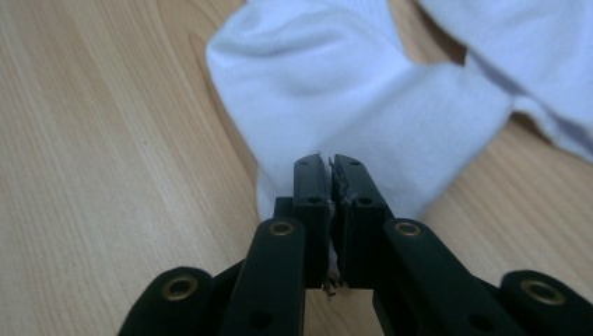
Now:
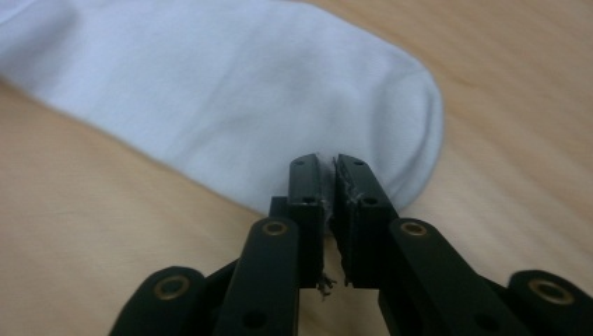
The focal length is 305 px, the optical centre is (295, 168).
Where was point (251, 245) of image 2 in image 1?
on the gripper
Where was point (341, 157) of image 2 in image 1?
moved
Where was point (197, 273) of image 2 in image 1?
on the gripper
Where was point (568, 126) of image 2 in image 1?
out of view
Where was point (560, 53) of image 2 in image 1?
out of view
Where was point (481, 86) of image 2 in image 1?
out of view
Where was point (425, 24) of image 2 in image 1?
out of view
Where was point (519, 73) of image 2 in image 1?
out of view
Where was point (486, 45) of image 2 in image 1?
out of view
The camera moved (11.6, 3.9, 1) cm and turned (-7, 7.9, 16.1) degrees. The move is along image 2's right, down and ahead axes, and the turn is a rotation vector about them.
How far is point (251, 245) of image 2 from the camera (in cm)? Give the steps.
In image 1: it moves with the camera, so can't triangulate
Depth ≈ 6.6 cm
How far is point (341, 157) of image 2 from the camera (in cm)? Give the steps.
In image 1: it moved, so can't triangulate
Depth ≈ 9.8 cm
